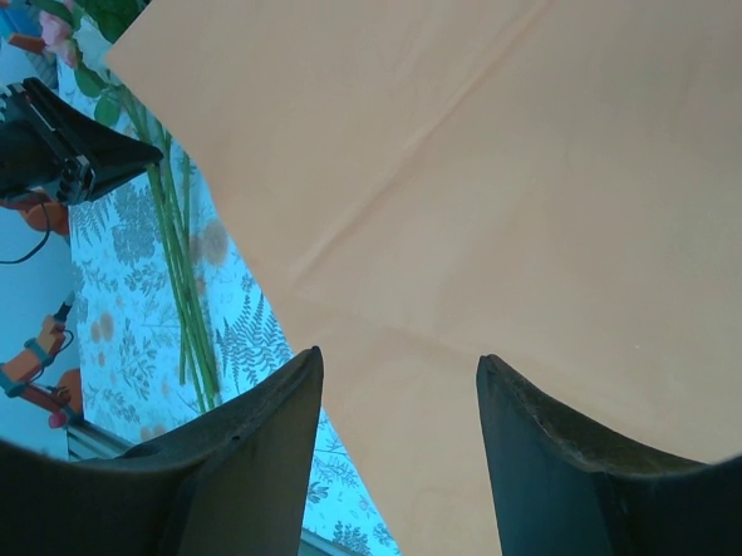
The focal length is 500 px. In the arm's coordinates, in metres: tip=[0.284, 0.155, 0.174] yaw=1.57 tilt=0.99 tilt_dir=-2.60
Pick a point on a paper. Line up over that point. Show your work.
Paper: pixel (556, 187)
Going straight down, the gripper lands at: (579, 318)
Error right in the picture ≈ -0.014 m
Error up in the picture ≈ 0.073 m
Picture right, in the arm's axes = (cos(yaw), sin(yaw)) = (cos(1.57), sin(1.57)) = (0.001, 1.000)
Picture up, in the arm's axes = (-sin(yaw), cos(yaw)) = (-1.000, 0.001)
Move = error right * picture right + error up * picture up = -0.014 * (0.001, 1.000) + 0.073 * (-1.000, 0.001) = (-0.073, -0.014) m
Target = tip + move = (0.284, 0.155) + (-0.073, -0.014) = (0.211, 0.141) m
Length of the move = sqrt((-0.073)^2 + (-0.014)^2) = 0.074 m
Already lined up (within 0.02 m)? 0.074 >= 0.02, so no
